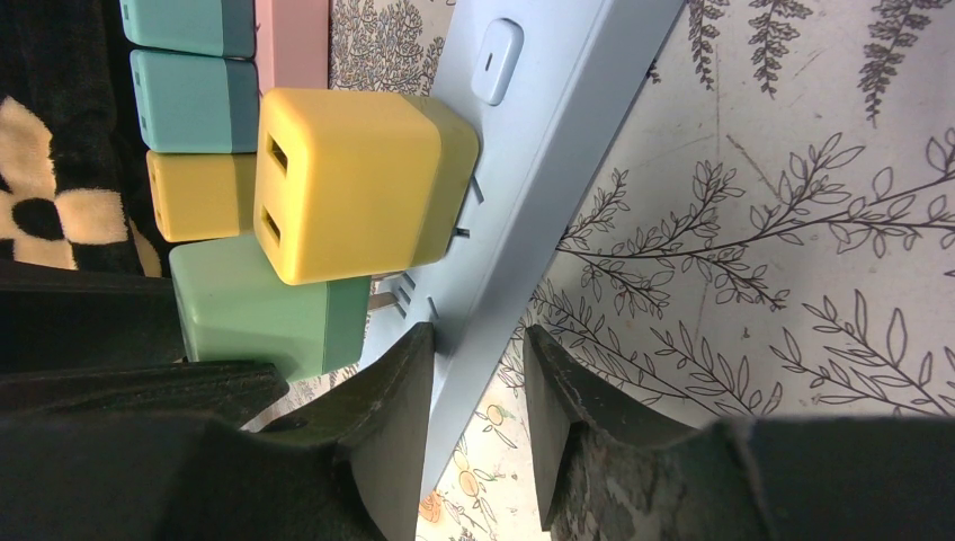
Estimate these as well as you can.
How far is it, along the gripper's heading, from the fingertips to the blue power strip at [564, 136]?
11 mm
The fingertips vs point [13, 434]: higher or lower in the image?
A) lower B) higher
B) higher
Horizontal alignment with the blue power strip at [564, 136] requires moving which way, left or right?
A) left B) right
B) right
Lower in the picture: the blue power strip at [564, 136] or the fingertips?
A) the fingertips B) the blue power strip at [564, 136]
A) the fingertips
